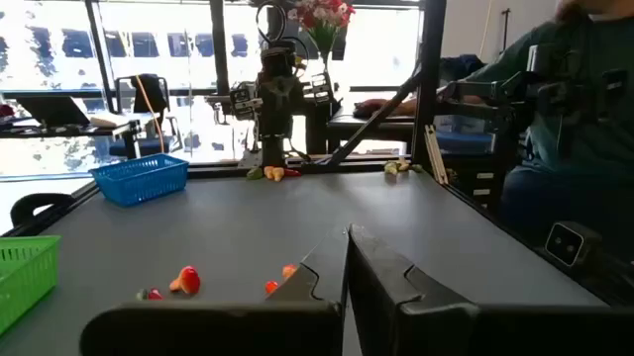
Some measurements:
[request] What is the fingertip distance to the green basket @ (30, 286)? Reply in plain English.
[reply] Close to 389 millimeters.
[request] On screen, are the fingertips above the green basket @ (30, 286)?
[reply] Yes.
